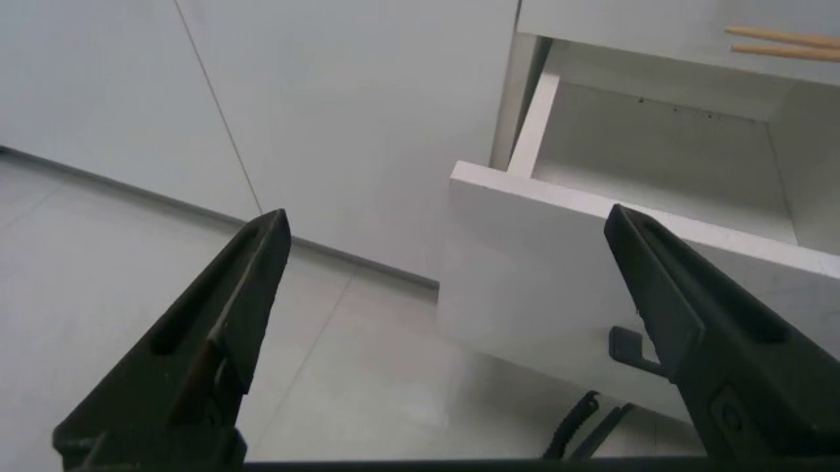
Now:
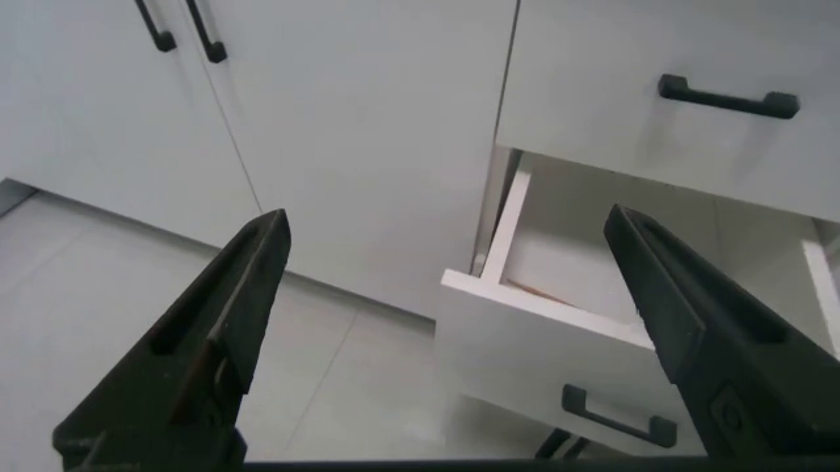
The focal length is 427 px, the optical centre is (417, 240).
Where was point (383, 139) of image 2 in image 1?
[375, 36]
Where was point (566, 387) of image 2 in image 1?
[613, 330]
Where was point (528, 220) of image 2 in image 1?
[552, 149]
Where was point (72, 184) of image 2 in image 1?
[31, 136]
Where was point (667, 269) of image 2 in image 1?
on the gripper
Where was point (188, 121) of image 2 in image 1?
[145, 35]
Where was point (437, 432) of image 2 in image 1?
[440, 410]
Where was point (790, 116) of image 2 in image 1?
out of view
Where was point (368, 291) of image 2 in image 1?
[362, 250]
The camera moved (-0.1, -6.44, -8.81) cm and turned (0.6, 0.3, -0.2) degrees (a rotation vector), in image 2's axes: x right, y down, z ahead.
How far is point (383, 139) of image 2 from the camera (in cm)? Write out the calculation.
Match in image 1: (375, 36)
Lens distortion: small
With the camera's turn undone = (375, 36) rotated by (-0.6, -0.3, 0.2) degrees = (374, 41)
Parallax in y = 41 - 139 = -98 px
Pixels from centre = 41 - 240 = -199 px
Depth = (focal length * move down - pixels from centre * move ahead) / parallax = (427 * (-6.44) - (-199) * (-8.81)) / (-98) = (-2749.88 - 1753.19) / (-98) = -4503.07 / (-98) = 45.9 cm
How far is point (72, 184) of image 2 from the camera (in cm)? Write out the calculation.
Match in image 1: (31, 136)
Lens distortion: small
With the camera's turn undone = (31, 136) rotated by (-0.6, -0.3, 0.2) degrees = (28, 139)
Parallax in y = 139 - 184 = -45 px
Pixels from centre = 139 - 240 = -101 px
Depth = (focal length * move down - pixels from centre * move ahead) / parallax = (427 * (-6.44) - (-101) * (-8.81)) / (-45) = (-2749.88 - 889.81) / (-45) = -3639.69 / (-45) = 80.9 cm
